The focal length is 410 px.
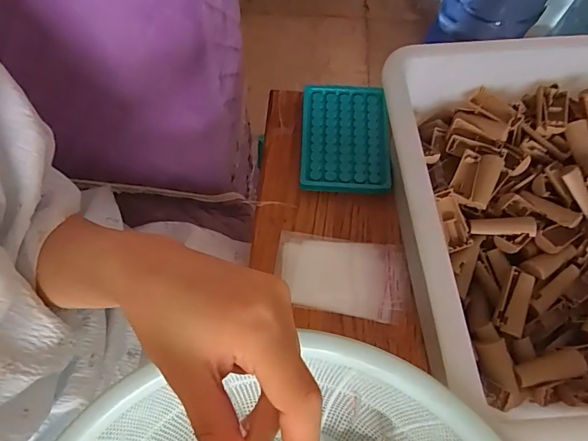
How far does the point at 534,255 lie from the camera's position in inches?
13.68

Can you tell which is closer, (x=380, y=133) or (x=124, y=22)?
(x=124, y=22)

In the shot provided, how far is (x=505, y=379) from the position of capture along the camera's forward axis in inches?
11.63

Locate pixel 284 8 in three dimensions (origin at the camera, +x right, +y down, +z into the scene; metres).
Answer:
(-0.032, -0.633, 1.261)

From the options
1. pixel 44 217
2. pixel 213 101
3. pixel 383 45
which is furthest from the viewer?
pixel 383 45

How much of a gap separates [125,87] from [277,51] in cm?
97.5

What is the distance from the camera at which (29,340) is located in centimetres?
26.9

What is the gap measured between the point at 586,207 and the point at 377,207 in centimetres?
17.7

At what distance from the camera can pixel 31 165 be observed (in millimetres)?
264

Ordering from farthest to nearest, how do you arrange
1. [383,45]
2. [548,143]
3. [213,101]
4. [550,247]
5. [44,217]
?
[383,45]
[213,101]
[548,143]
[550,247]
[44,217]

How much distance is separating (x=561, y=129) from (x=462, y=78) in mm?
94

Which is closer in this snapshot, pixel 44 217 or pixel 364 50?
pixel 44 217

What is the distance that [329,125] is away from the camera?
18.25 inches

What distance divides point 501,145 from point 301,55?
100.6cm

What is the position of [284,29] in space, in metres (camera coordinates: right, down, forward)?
(-0.032, -0.575, 1.265)

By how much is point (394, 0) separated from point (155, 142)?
106.4 cm

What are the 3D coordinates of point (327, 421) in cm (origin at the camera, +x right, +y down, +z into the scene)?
(2.6, 16.4, 32.9)

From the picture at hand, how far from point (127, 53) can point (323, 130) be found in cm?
21.0

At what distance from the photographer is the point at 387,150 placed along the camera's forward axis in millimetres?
453

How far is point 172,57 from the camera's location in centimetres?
38.0

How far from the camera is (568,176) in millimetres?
351

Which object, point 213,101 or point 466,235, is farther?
point 213,101

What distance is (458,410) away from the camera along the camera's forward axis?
0.800 ft
